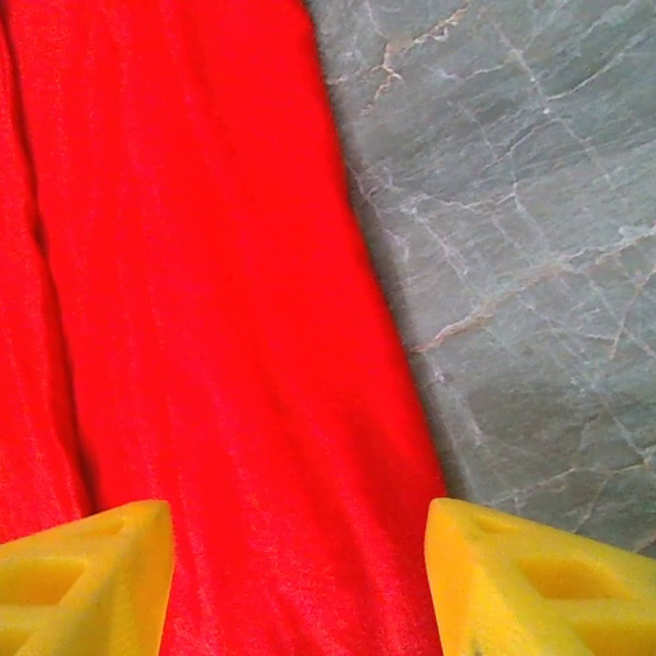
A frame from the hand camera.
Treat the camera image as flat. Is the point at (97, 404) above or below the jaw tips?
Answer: Above.
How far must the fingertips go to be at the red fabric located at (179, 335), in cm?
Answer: Roughly 9.7cm.
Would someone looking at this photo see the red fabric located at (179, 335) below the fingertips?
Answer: No.
